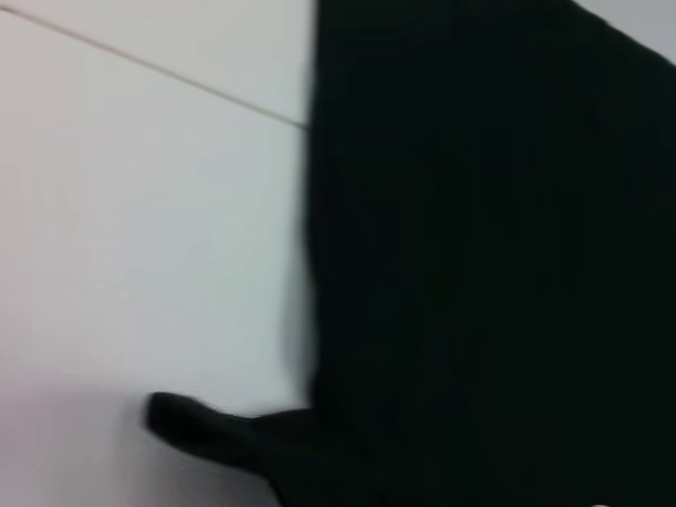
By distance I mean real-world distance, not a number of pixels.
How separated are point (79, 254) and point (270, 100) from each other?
0.468 feet

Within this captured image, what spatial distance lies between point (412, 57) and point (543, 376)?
218mm

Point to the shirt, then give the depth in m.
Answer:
(495, 257), 0.387 m

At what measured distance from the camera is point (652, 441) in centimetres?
38.0

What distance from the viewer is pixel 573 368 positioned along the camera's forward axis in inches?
14.82

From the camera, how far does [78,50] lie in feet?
1.02

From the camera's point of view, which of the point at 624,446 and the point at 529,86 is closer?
the point at 624,446

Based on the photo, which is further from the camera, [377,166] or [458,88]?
[458,88]

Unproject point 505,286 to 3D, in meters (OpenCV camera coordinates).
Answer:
(0.094, 0.018, 0.380)

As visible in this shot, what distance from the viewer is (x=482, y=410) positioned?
326 mm

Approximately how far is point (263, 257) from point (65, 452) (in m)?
0.12

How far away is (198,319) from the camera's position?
0.901 feet

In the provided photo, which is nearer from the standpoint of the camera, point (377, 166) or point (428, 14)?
point (377, 166)

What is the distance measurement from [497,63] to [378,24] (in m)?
0.10

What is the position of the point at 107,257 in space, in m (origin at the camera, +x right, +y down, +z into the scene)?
(-0.091, 0.002, 0.267)

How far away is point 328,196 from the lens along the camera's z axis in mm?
345

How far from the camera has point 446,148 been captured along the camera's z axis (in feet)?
1.35

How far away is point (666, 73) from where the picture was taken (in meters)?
0.64
